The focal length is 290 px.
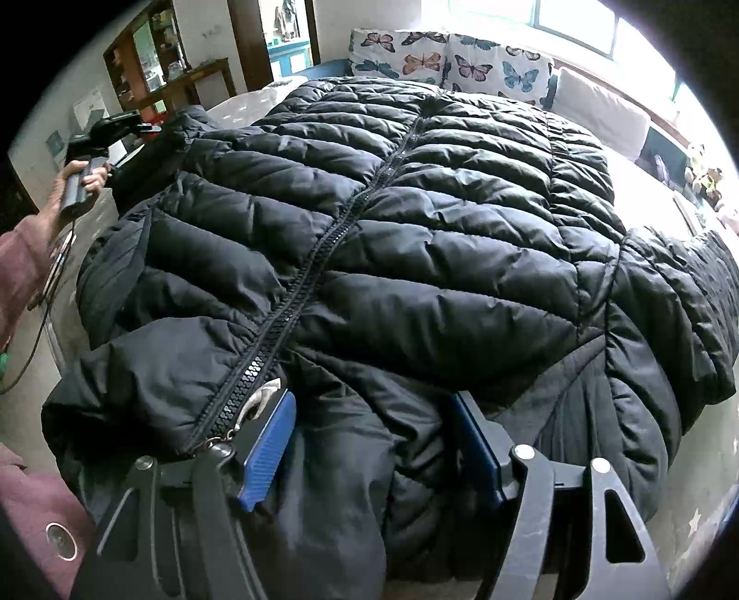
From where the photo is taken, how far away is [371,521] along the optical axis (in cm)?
8.3

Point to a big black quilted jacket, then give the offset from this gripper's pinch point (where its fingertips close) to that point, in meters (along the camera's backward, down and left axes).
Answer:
(416, 208), offset (-0.033, -0.103, -0.028)

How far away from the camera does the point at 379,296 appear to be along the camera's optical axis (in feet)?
0.427

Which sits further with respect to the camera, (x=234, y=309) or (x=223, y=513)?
(x=234, y=309)

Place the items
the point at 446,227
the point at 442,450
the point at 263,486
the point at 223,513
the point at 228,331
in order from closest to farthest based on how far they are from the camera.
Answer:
the point at 223,513 < the point at 263,486 < the point at 442,450 < the point at 228,331 < the point at 446,227

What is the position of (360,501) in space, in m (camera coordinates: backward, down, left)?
(-0.086, 0.066, 0.003)

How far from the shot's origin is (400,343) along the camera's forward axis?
122mm

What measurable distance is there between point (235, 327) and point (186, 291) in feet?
0.142

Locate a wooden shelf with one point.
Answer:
[153,69]

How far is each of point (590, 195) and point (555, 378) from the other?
16.8cm

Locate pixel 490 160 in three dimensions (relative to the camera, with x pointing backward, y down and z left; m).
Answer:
(-0.176, -0.118, -0.092)

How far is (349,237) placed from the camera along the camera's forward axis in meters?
0.154

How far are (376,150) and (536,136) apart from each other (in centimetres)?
17.5

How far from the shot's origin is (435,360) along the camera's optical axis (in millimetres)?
119

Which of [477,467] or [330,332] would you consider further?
[330,332]

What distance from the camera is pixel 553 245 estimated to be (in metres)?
0.141

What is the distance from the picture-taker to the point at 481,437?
80 mm

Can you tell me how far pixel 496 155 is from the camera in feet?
0.592

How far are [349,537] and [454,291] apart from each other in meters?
0.113
